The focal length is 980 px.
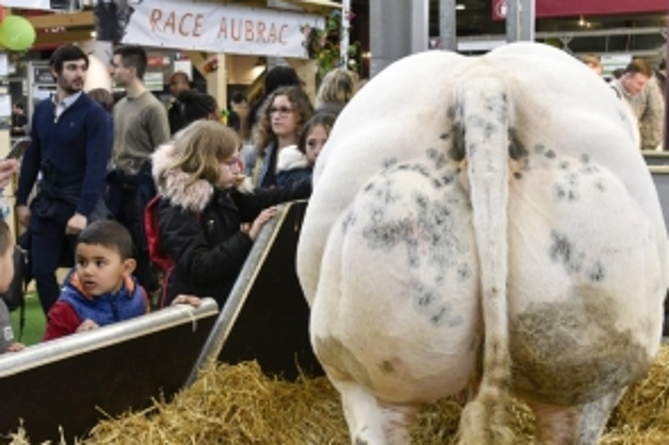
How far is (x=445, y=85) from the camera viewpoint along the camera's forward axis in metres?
1.95

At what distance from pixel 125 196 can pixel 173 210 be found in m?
2.56

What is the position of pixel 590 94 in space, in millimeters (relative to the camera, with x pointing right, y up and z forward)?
(502, 250, 2013)

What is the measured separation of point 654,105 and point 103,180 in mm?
5821

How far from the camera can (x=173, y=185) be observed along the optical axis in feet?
11.8

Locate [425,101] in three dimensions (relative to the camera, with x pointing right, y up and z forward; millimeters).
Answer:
(172, 232, 1939)

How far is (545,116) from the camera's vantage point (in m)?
1.88

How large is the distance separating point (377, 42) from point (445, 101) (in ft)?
56.8

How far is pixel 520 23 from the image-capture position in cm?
565

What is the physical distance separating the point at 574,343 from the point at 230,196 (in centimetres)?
220

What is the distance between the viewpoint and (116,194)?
6007 millimetres

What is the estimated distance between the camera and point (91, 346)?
259 cm

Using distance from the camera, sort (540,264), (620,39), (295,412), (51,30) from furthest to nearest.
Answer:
(620,39)
(51,30)
(295,412)
(540,264)

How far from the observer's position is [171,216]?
3604mm

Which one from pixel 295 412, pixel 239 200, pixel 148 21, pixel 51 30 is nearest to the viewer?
pixel 295 412

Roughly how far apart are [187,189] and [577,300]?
2.06 m

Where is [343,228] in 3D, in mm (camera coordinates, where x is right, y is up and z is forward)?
(16, -12, 1868)

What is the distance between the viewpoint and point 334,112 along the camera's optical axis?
4.83 m

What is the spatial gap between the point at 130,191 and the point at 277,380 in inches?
119

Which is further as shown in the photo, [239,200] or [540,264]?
[239,200]

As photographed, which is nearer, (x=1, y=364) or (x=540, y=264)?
(x=540, y=264)

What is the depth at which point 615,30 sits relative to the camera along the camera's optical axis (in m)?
15.5

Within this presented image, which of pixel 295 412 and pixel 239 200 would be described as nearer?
pixel 295 412
